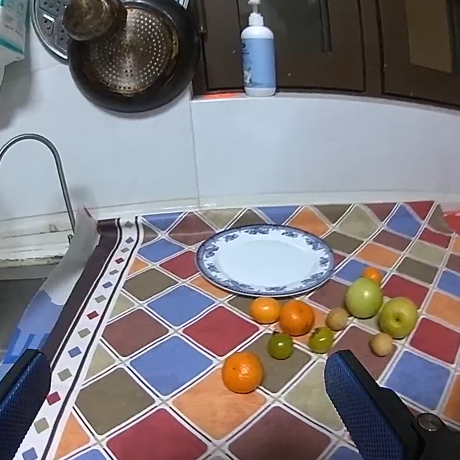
greater camera distance (the checkered mat near 192,431, the blue-rimmed plate near 266,260): blue-rimmed plate
the lone orange near 241,372_width (centimetres): 4
